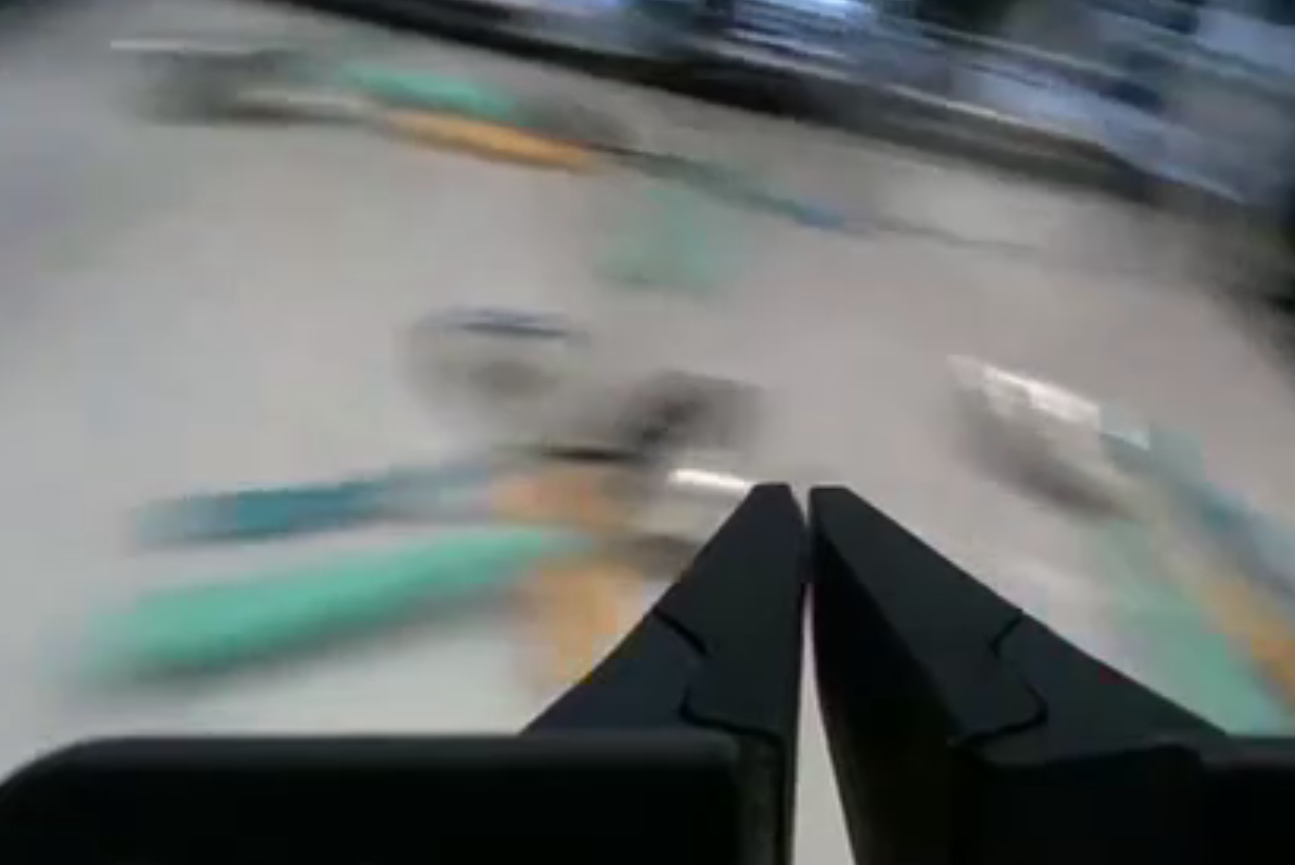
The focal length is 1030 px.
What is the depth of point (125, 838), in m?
0.04
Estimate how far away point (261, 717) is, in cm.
24.2
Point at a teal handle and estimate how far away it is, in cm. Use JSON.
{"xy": [220, 625], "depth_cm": 25.8}
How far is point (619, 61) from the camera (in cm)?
72.6
